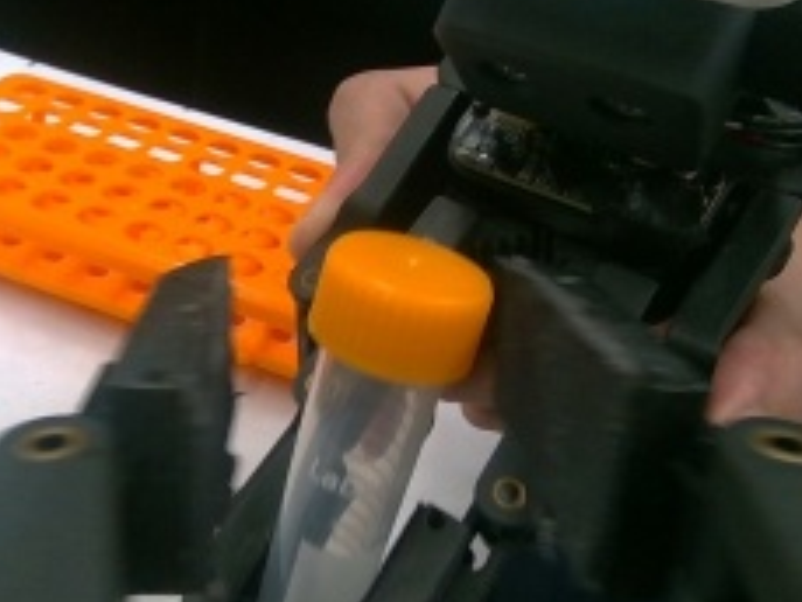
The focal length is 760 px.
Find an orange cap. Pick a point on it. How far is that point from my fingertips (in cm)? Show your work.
Where the fingertips would meet: at (358, 321), depth ≈ 11.2 cm
Orange cap: at (401, 306), depth ≈ 9.0 cm
Forward = object depth − fingertip depth = 9.0 − 11.2 = -2.2 cm
Right of the fingertips ≈ 0.3 cm
Down from the fingertips ≈ -0.2 cm
Total distance = √(forward² + right² + down²) = √((-2.2)² + 0.3² + (-0.2)²) = 2.2 cm
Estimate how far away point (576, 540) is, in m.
0.081
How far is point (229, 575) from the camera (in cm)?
12.3
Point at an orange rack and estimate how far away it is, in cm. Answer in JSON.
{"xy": [75, 180], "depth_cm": 35.0}
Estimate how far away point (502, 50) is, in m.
0.124
